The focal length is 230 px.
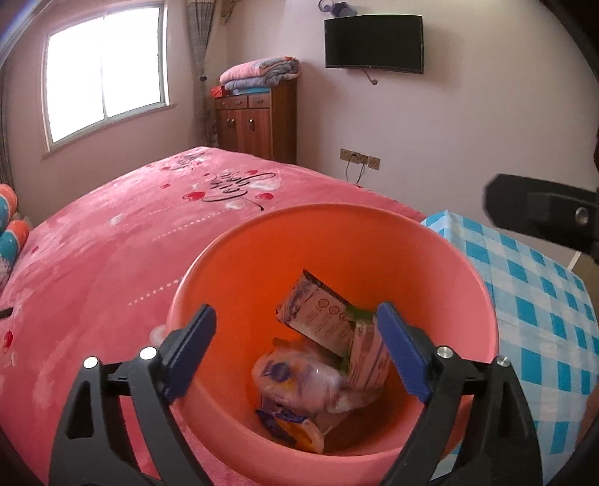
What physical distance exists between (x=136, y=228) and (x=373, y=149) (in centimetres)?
155.6

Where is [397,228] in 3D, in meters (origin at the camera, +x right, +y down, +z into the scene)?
(0.094, -0.014, 0.197)

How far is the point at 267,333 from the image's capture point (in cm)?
22.8

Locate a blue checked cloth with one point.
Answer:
(535, 299)

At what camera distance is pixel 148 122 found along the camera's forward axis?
174.9cm

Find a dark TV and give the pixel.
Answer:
(374, 43)

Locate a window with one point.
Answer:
(105, 71)

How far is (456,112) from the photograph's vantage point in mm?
972

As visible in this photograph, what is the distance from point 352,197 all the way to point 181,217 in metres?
0.55

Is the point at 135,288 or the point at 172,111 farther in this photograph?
the point at 172,111

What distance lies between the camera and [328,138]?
1.74 m

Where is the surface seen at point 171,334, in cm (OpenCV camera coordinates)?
(-5.0, 3.6, 7.8)

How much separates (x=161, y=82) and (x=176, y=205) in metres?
2.15

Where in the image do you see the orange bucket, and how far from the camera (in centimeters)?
[374, 239], 21.5 centimeters

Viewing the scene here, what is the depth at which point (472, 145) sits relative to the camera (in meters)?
1.00

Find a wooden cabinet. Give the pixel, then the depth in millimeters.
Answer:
(258, 120), 1743 millimeters

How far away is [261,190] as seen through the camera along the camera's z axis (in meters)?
0.77

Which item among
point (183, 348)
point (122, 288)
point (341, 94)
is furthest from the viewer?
point (341, 94)

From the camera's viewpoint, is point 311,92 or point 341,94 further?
point 311,92

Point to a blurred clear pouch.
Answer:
(295,378)

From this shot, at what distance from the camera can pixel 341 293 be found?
9.72 inches

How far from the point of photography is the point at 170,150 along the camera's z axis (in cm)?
208.5

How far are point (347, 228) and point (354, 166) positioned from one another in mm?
1652
